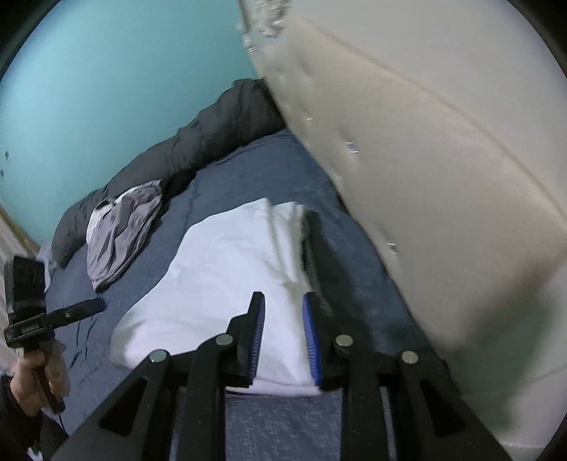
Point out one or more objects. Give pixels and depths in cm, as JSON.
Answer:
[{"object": "crumpled grey garment", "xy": [120, 227], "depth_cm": 61.7}, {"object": "white garment", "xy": [220, 277], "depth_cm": 24.7}, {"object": "dark duvet", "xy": [198, 138], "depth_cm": 71.7}]

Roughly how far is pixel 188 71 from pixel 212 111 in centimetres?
41.4

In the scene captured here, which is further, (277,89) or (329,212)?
(277,89)

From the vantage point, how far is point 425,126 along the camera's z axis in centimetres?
9.3

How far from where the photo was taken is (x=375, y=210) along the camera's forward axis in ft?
0.782

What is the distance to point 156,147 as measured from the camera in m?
0.889

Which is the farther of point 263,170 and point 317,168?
point 263,170

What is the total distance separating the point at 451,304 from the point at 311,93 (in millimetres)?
314

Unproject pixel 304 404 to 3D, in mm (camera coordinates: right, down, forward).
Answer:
(24, 181, 193)

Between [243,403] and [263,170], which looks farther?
[263,170]

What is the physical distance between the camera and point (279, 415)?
0.193 meters

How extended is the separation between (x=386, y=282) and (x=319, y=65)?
0.275m

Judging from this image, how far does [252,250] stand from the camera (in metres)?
0.249

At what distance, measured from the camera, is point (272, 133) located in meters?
0.702

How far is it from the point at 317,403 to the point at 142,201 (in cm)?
83.6

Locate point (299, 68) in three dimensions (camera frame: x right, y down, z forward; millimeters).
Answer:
(25, -263, 253)

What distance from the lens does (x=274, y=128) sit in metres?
0.683

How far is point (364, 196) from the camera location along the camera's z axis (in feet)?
0.854
